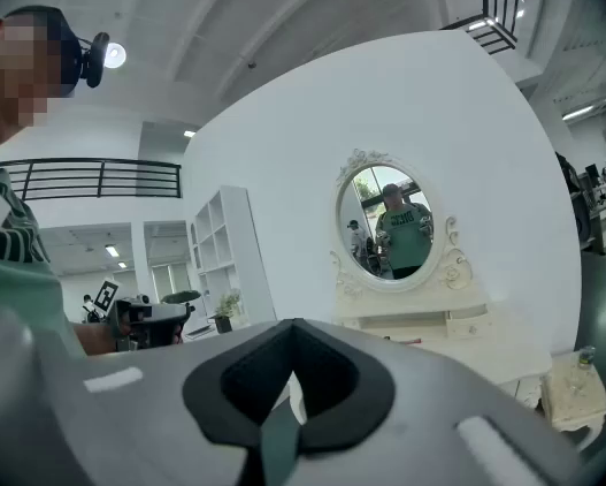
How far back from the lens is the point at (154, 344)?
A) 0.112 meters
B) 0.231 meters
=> B)
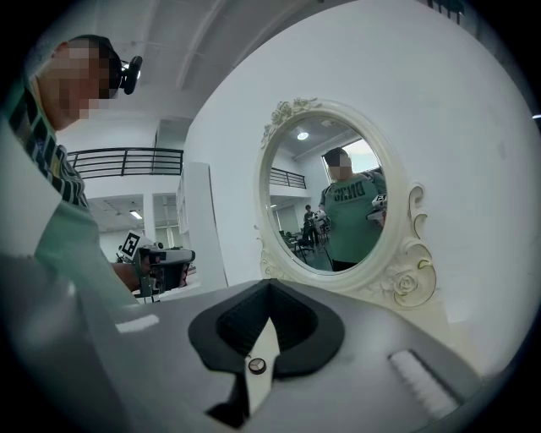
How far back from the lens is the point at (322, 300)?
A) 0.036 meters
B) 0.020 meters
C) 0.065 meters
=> C)
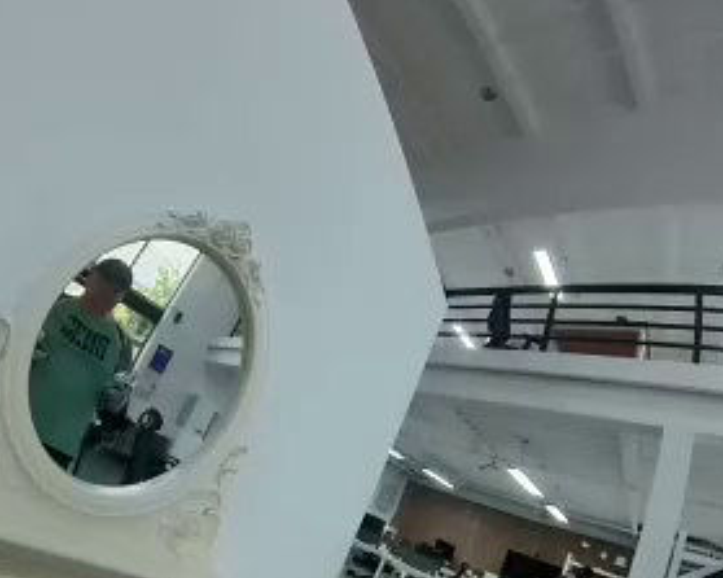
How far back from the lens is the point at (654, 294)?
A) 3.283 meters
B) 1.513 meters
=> A)
